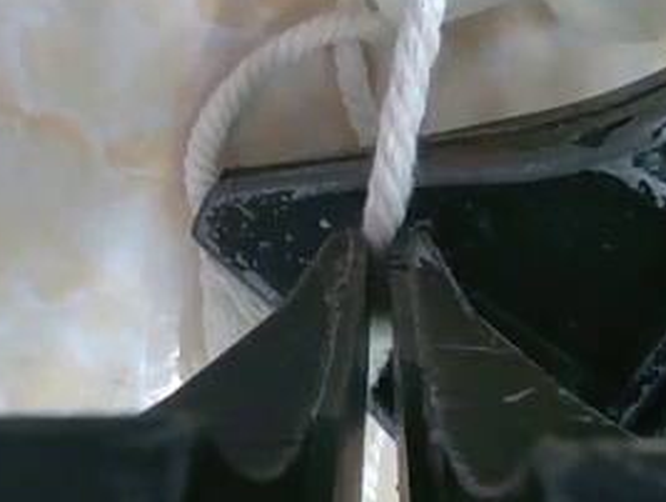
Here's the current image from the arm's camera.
range to the spot at pixel (647,218) (millimetres) ... 128
estimated depth of the spot at pixel (425,233) (millimetres) ... 147
closer to viewer the spot at pixel (143,86) vs the spot at pixel (574,226) ... spot at pixel (574,226)
